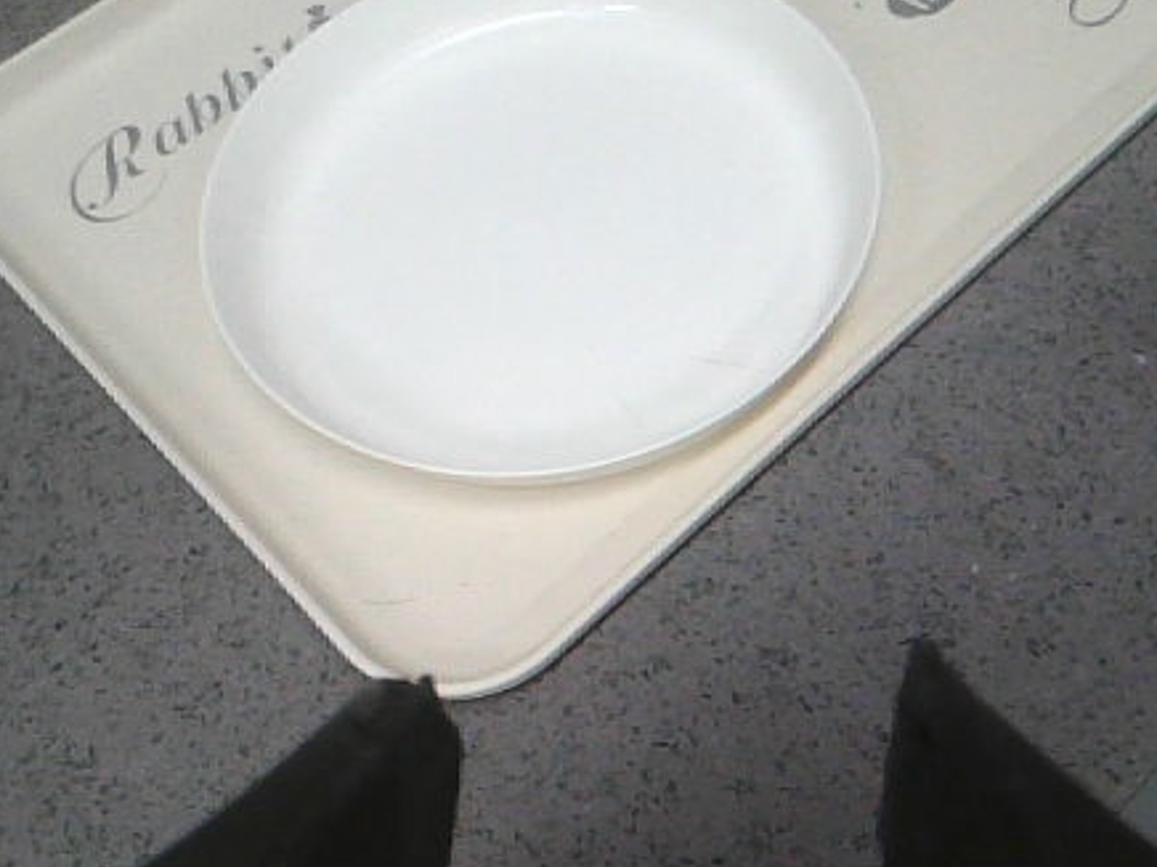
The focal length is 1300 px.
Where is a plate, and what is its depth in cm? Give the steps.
Pixel: (542, 210)
Edges: (203, 213), (877, 213)
Apparent size = 877 - 203 = 674 px
Physical size ≈ 18.3 cm
Distance = focal length * physical size / apparent size = 1300 * 18.3 / 674 = 35.3 cm
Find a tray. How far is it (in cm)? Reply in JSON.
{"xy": [1015, 38], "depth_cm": 38.8}
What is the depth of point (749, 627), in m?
0.31
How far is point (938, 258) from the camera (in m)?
0.35
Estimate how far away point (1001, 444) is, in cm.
32.4
